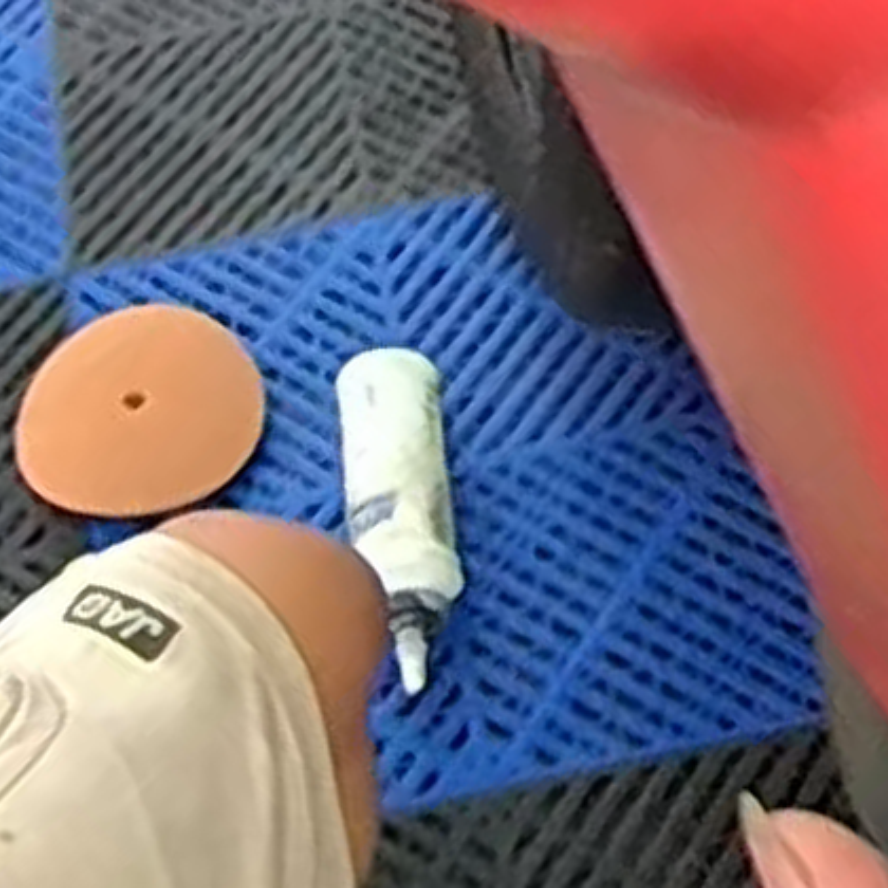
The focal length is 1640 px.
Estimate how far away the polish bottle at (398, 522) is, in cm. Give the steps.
Opposite edges: (378, 348), (419, 693)
Actual size ~ 19.5 cm
Apparent size = sqrt((419 - 378)**2 + (693 - 348)**2) = 347 px
Distance = focal length * actual size / apparent size = 1640 * 19.5 / 347 = 92.2 cm
